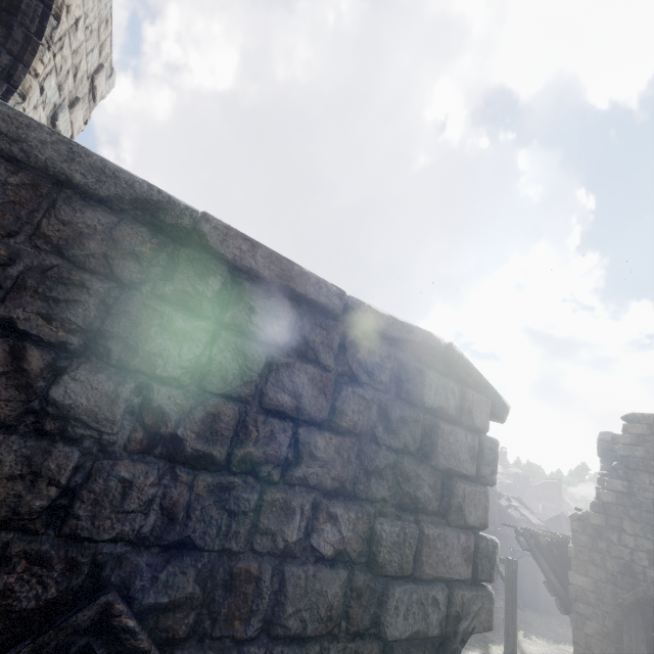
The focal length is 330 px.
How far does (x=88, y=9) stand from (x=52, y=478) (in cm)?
657

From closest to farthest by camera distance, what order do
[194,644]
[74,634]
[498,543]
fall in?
[74,634] < [194,644] < [498,543]

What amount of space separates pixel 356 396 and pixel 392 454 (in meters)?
0.59

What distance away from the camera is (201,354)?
2016 mm

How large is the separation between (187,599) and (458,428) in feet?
8.19

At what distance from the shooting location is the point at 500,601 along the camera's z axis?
2659cm

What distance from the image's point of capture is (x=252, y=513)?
6.59ft

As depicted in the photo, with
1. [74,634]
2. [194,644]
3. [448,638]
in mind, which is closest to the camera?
[74,634]

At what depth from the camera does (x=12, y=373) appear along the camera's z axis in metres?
1.54

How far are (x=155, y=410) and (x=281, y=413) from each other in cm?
77

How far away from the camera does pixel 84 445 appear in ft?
5.36

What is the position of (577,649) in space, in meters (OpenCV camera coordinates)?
(8.30, 10.67, 10.82)

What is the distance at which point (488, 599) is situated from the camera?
295 centimetres

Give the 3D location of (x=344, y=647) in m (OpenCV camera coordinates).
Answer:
(0.12, 2.13, 2.17)

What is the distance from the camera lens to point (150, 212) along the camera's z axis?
77.9 inches

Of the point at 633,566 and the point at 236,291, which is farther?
the point at 633,566

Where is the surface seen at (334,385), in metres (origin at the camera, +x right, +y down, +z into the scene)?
(0.06, 0.45, 2.50)

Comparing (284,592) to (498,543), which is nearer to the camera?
(284,592)

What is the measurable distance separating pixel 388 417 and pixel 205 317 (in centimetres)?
166

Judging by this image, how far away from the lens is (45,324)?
1.64 metres

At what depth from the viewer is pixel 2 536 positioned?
143 centimetres

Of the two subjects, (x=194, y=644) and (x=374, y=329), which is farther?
(x=374, y=329)

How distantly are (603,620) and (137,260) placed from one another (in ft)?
54.7
